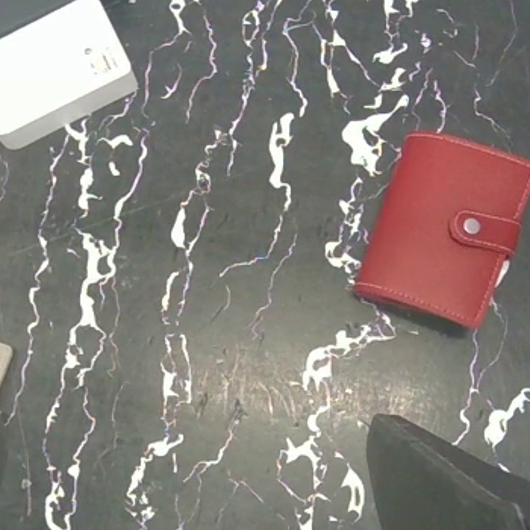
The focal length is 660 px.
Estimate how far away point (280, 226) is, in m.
0.417
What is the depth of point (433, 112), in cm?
41.6
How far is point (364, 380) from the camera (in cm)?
39.1
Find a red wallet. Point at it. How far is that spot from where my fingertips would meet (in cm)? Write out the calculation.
Where the fingertips would meet: at (185, 428), depth ≈ 14.9 cm
Red wallet: at (448, 227), depth ≈ 37.4 cm
Forward = object depth − fingertip depth = 37.4 − 14.9 = 22.5 cm
Right of the fingertips ≈ 14.8 cm
Down from the fingertips ≈ -8.6 cm
Straight-line distance = √(forward² + right² + down²) = √(22.5² + 14.8² + (-8.6)²) = 28.3 cm
